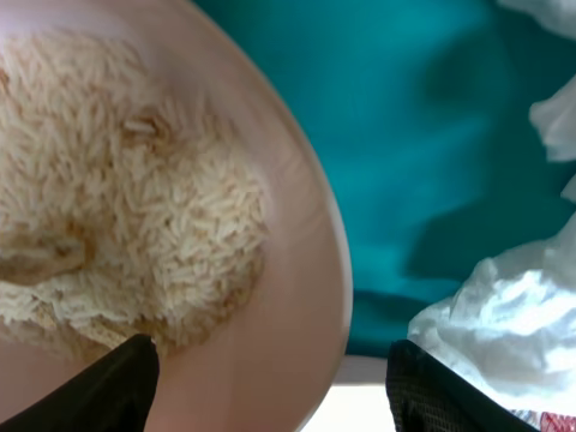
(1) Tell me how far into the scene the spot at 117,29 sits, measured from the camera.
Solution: 0.082 meters or so.
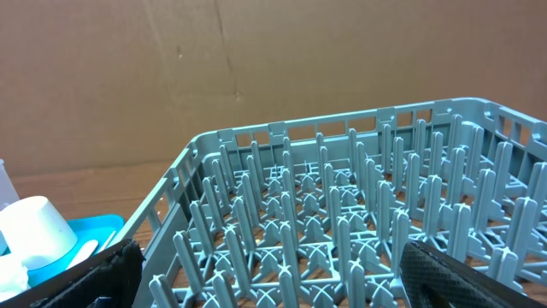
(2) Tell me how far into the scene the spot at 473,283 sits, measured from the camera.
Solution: 0.064 meters or so.
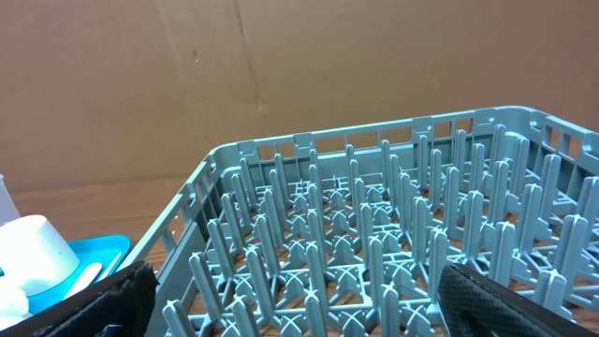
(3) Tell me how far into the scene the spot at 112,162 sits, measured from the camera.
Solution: 0.692 meters or so.
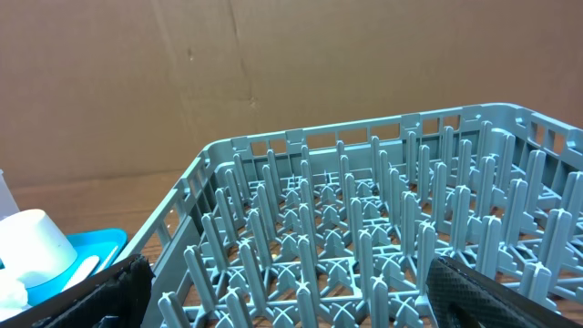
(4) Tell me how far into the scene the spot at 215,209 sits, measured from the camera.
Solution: 0.448 meters or so.
